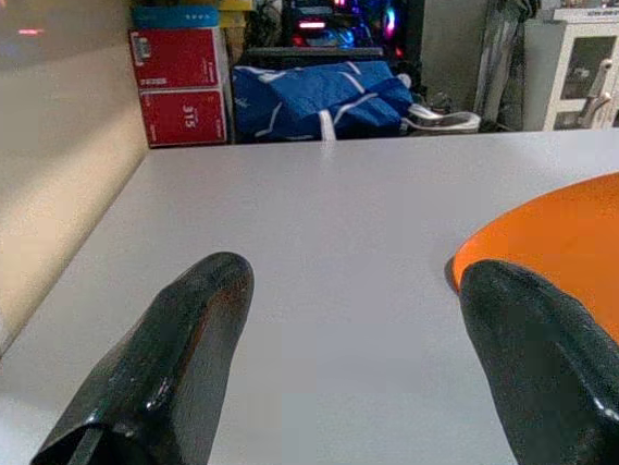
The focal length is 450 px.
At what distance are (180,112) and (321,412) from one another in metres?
0.708

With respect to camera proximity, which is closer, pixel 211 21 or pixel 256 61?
pixel 211 21

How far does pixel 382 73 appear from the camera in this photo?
0.917m

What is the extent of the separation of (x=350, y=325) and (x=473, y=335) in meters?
0.266

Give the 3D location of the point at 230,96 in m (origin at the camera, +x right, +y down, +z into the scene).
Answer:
(-0.160, -0.275, 0.901)

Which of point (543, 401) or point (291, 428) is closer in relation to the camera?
point (543, 401)

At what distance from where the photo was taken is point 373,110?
0.884 meters

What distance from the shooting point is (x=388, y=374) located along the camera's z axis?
31.2 centimetres

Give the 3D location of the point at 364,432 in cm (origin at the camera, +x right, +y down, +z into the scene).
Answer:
(3.4, 12.3, 27.0)

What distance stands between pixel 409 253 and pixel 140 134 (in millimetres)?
586

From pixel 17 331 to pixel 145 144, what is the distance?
20.59 inches

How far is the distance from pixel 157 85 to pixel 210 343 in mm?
848

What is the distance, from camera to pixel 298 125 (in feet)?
2.781

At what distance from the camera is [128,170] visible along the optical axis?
735 mm

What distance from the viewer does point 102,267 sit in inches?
17.91

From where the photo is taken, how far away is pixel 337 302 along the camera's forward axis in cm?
39.1

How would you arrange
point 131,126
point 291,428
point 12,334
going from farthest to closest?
point 131,126 → point 12,334 → point 291,428

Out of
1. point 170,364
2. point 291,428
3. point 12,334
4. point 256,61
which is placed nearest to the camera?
point 170,364

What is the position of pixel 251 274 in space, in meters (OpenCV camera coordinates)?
(-0.014, 0.010, 0.107)

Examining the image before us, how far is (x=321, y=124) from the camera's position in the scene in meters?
0.843

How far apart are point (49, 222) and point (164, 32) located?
48.8 centimetres

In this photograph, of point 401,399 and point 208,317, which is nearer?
point 208,317

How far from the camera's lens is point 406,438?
26.5 cm
